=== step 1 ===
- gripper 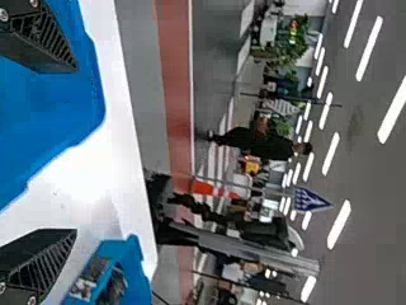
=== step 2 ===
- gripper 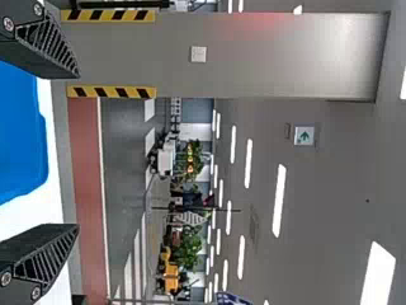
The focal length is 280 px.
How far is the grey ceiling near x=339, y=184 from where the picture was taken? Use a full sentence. From the lens, the grey ceiling near x=339, y=184 is about 10 ft away.
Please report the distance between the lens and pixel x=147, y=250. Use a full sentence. Relative to the camera, pixel x=147, y=250 sits at a depth of 24 ft.
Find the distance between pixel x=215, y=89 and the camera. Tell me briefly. Pixel x=215, y=89 lies at roughly 8 ft from the camera.
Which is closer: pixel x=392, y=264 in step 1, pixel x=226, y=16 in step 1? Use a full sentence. Between pixel x=392, y=264 in step 1 and pixel x=226, y=16 in step 1, the one that comes first in depth is pixel x=392, y=264 in step 1.
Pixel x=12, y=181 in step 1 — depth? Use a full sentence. The camera is separated from pixel x=12, y=181 in step 1 by 1 ft.
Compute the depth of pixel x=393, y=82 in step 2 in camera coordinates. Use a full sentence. The distance between the lens and pixel x=393, y=82 in step 2 is 7 ft.
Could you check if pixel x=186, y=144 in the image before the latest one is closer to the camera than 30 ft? yes
